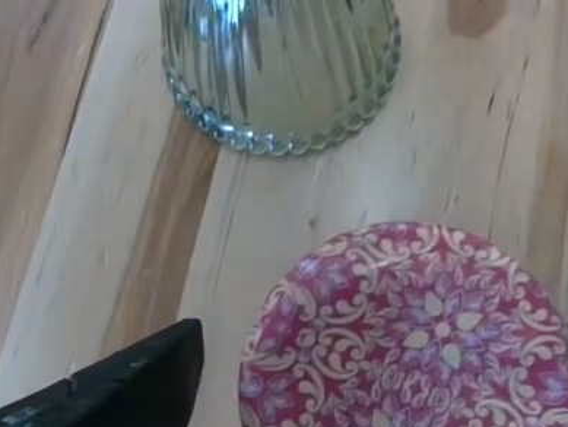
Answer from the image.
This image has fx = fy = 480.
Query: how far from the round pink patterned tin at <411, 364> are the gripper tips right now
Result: Around 2.5 cm.
